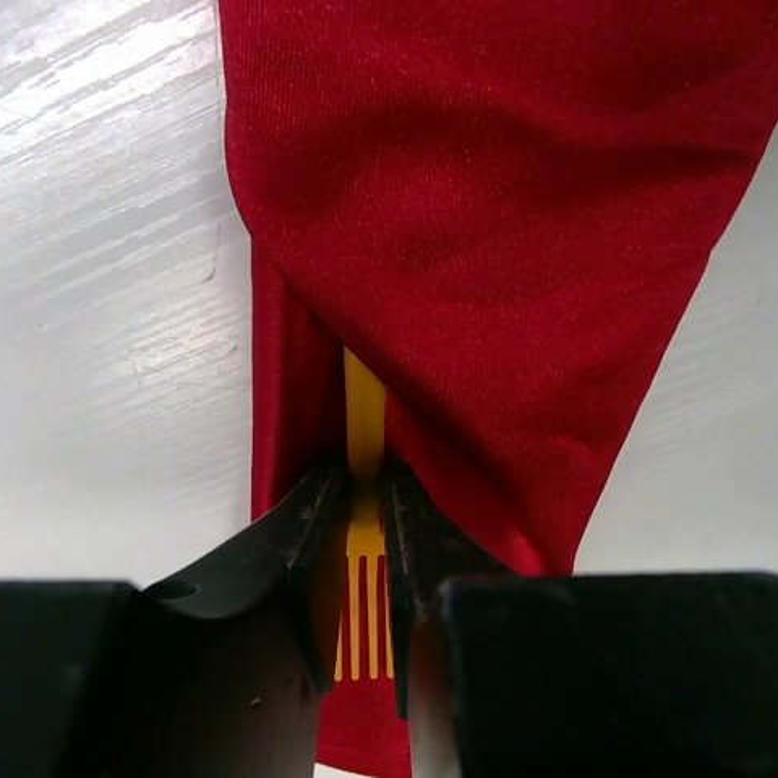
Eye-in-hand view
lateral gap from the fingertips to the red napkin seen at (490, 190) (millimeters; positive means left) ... -25
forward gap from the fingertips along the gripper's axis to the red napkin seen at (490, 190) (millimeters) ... 24
